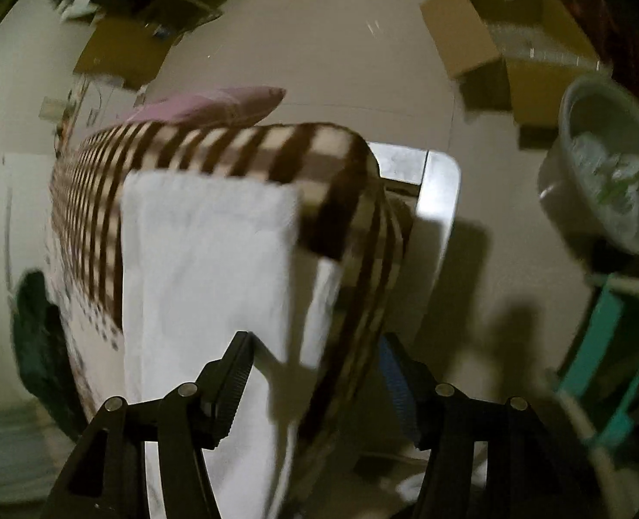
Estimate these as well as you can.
How far off is the white pants seen at <204, 278> from the surface at <277, 306>? Use centimeters. No need to be exact.
Answer: It's about 5 cm.
Looking at this photo, what's the depth of the white pants seen at <204, 278>? Use centimeters. No need to be exact.
Answer: It's 14 cm away.
please estimate depth for the surface at <415, 383>
Use centimeters. No need to be exact.
Answer: That's 8 cm.
Is the surface at <351, 143> at a shallower depth than the surface at <474, 415>?
Answer: No.
What's the range from the camera to the surface at <277, 306>? Use centimeters. No need to be exact.
Answer: 11 cm or so.
Judge whether the surface at <225, 320> lies more than 20 cm away from the camera.
Answer: No.
Can you tell how far the surface at <305, 141> is from the camera? Use centimeters. No need to be exact.
Answer: It's about 13 cm away.
